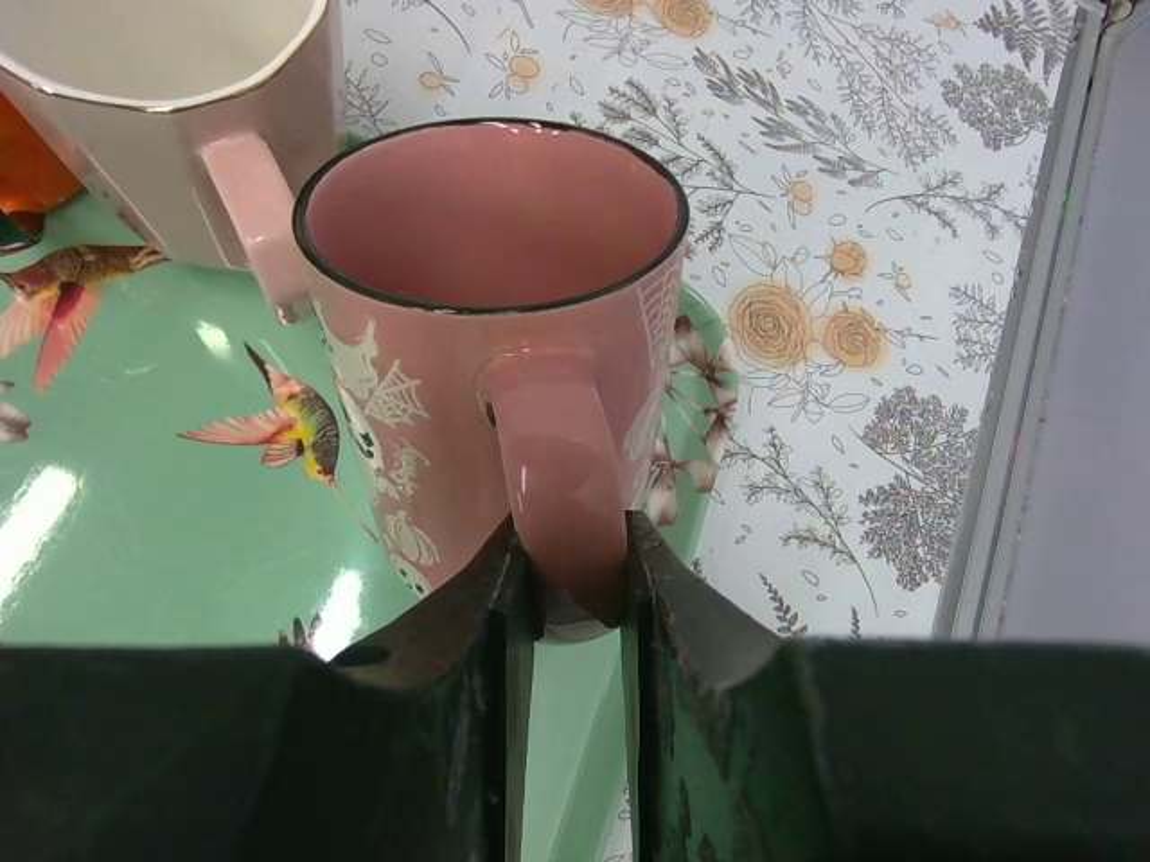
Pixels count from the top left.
Query: What is the camera-relative position of the pink mug, in centimetres, with the axes x forward, y left, z up?
Result: [14.5, 3.7, 0.7]
